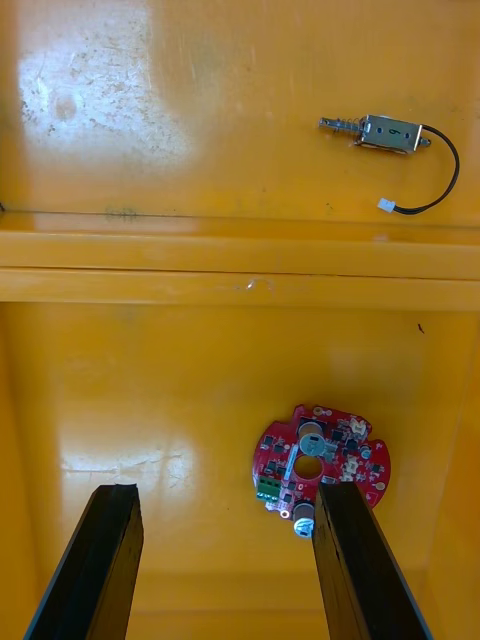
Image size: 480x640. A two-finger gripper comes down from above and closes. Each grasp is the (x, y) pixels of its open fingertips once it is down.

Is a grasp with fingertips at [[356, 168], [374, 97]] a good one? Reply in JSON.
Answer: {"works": true}

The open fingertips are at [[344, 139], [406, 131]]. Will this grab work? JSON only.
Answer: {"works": false, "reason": "too_narrow"}

